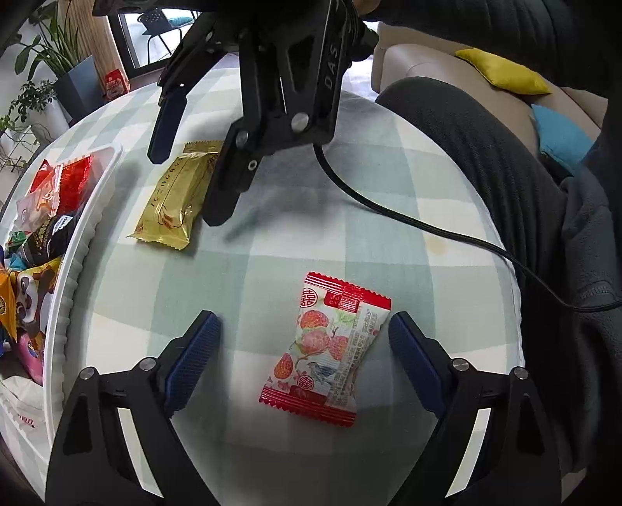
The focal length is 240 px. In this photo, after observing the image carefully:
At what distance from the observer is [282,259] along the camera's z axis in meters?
0.128

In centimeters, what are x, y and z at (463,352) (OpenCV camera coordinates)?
(8.7, 5.6, 10.2)

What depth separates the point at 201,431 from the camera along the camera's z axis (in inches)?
3.37

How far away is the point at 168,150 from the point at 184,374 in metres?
0.155

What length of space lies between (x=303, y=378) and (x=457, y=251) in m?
0.116

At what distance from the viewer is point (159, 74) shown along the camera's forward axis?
1.422 metres

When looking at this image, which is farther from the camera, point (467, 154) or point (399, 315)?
point (467, 154)

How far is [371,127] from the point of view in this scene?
183 millimetres

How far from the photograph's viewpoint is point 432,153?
17.0 centimetres

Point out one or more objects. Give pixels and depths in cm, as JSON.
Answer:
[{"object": "red-and-white candy", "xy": [331, 350], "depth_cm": 9.7}]

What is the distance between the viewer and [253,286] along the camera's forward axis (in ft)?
0.397

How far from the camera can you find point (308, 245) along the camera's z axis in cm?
13.2

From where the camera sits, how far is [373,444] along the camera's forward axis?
8.4cm

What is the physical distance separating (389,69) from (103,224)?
1192mm

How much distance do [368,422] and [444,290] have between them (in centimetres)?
8.1

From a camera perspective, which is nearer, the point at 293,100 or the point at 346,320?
the point at 293,100

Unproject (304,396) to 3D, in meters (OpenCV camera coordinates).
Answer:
(0.001, 0.064, 0.092)

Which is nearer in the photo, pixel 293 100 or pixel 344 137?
pixel 293 100
